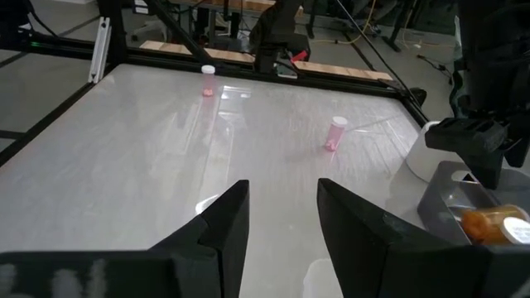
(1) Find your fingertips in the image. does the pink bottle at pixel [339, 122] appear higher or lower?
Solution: higher
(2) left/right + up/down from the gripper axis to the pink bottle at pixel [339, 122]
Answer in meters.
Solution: 0.119 m right; 0.067 m down
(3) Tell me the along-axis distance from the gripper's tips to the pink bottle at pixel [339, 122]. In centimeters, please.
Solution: 35.1 cm
